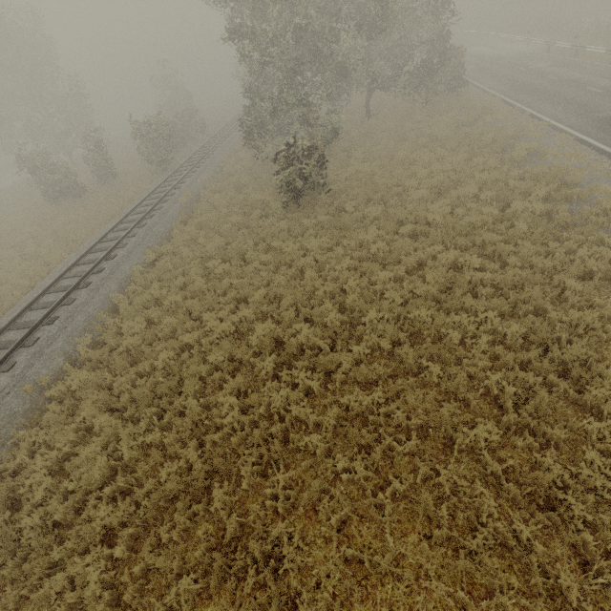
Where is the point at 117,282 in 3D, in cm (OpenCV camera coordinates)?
(-786, -98, 1280)

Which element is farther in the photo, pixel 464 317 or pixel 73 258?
pixel 73 258

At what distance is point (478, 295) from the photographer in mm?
8039

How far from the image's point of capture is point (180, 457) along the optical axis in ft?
22.8

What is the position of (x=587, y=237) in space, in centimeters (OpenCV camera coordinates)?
(839, -203, 909)

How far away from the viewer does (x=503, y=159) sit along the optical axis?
14.2 metres

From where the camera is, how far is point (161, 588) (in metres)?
5.25

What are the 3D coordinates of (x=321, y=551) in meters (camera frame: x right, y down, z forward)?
(0.27, 4.15, 5.15)

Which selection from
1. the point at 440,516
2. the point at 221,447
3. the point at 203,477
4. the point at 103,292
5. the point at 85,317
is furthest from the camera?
the point at 103,292

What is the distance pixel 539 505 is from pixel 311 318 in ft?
20.9

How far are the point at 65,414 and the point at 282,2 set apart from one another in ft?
60.4

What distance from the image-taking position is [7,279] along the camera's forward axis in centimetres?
1631

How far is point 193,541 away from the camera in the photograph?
561 cm

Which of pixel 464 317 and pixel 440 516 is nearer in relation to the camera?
pixel 440 516

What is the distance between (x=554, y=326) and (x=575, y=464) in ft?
11.1

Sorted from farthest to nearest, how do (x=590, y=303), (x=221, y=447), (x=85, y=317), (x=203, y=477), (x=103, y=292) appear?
(x=103, y=292), (x=85, y=317), (x=590, y=303), (x=221, y=447), (x=203, y=477)

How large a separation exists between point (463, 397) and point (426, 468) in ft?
6.07

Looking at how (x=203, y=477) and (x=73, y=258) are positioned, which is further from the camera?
(x=73, y=258)

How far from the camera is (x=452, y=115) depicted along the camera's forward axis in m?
20.0

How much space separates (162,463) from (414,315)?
7303 mm

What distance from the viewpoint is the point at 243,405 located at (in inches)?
288

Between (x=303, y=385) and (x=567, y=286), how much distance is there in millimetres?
7142
